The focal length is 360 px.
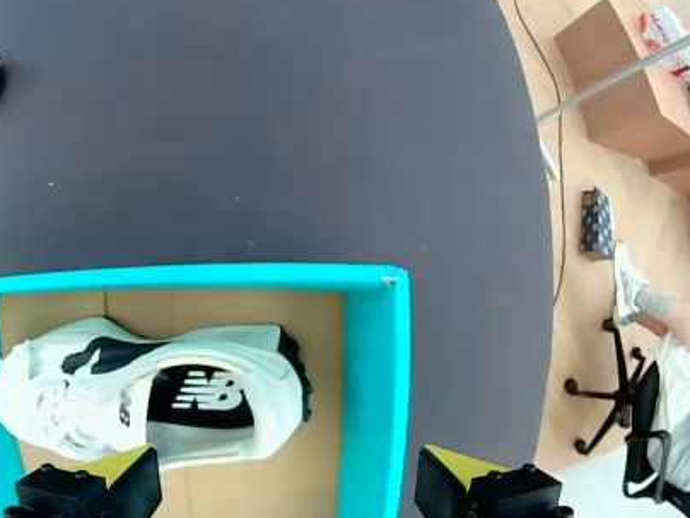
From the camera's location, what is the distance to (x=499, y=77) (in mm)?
365

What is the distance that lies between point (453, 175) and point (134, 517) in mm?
352

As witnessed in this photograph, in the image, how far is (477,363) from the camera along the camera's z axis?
33.1cm

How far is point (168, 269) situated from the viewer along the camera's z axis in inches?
6.10

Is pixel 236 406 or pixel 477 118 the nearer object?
pixel 236 406

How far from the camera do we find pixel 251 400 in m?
0.186

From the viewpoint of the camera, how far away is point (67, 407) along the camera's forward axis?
17.5 cm

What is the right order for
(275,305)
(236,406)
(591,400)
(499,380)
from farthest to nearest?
(591,400)
(499,380)
(275,305)
(236,406)

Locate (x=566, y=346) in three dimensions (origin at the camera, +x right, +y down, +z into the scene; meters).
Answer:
(0.903, 0.304, 1.229)

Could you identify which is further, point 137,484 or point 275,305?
point 275,305

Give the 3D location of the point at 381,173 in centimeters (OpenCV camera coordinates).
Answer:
(3.5, -7.8, 32.5)

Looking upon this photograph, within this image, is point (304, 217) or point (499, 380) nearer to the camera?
point (304, 217)

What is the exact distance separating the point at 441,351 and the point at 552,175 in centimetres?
127.7

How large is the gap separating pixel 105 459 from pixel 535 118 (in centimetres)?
48.0

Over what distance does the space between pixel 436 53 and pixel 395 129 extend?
0.400 feet

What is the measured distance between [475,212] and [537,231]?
0.083m

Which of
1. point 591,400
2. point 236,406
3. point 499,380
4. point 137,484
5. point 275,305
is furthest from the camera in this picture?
point 591,400

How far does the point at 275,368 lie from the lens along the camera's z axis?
21.5 centimetres

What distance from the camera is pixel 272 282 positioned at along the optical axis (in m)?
0.187

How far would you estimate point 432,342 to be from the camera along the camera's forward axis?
0.323 meters

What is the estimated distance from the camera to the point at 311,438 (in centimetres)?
29.2

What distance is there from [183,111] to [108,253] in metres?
0.149

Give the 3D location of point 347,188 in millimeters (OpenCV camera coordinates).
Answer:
(3, -62, 317)
